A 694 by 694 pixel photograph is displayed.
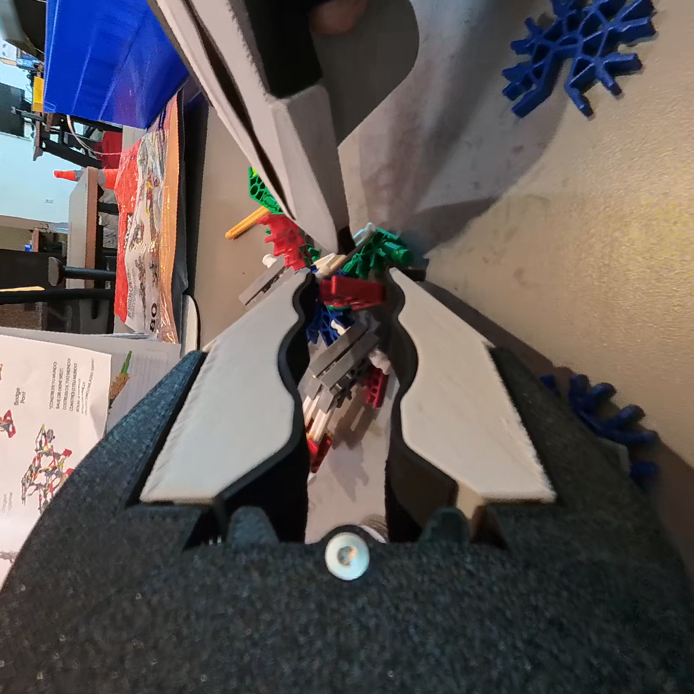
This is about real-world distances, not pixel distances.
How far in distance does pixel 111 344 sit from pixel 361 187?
0.209 metres

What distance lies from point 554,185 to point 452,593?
110 millimetres

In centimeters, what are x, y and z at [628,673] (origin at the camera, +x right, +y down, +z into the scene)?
(3.1, 3.5, 4.4)

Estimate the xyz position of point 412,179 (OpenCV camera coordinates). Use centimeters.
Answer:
(2.7, -7.0, 14.9)

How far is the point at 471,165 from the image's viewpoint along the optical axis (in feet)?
0.422

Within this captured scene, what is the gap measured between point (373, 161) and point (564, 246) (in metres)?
0.095

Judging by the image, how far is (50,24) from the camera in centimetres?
40.1

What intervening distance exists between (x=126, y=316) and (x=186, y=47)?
1.588ft

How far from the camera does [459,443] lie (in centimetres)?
7.2

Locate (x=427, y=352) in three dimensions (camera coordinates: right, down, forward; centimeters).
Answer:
(2.0, 0.1, 9.3)

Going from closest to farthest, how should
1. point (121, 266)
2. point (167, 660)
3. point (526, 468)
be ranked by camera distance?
point (167, 660), point (526, 468), point (121, 266)

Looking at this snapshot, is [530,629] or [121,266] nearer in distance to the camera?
[530,629]

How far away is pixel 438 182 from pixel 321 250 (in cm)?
6.5

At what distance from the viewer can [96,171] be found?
144.5 centimetres

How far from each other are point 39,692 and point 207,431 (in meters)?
0.038

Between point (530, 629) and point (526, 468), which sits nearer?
point (530, 629)

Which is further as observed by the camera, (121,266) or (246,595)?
(121,266)

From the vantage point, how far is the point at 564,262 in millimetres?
108

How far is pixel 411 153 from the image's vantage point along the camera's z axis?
0.489 ft

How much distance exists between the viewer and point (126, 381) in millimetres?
276

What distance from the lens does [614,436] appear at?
99 mm

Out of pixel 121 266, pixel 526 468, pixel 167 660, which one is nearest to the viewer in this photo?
pixel 167 660

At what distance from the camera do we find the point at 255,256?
9.91 inches
